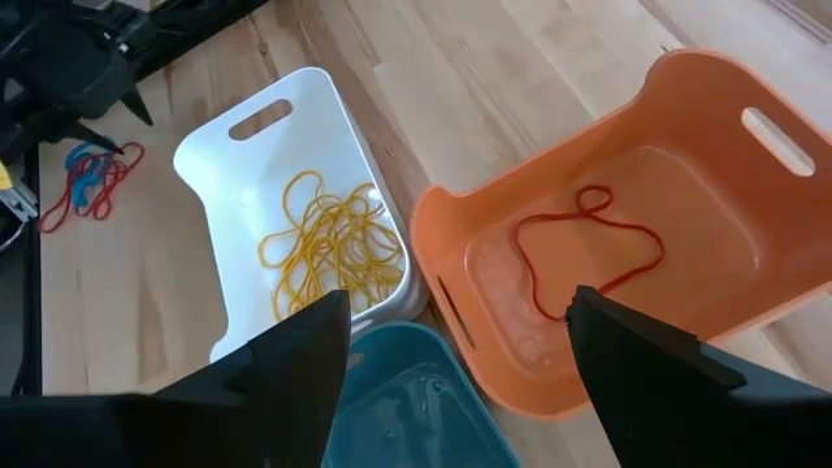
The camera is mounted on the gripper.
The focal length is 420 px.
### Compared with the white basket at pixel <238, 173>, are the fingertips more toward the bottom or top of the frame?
The fingertips are closer to the bottom edge than the white basket at pixel <238, 173>.

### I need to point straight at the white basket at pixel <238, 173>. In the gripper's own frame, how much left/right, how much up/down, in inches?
You'd move 6.9 inches left and 0.9 inches down.

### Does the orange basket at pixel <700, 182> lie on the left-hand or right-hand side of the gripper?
From what I can see, right.

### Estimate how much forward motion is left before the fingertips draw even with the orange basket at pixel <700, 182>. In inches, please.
It's 7.2 inches.

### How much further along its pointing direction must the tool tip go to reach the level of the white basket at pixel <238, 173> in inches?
About 10.5 inches along the axis.

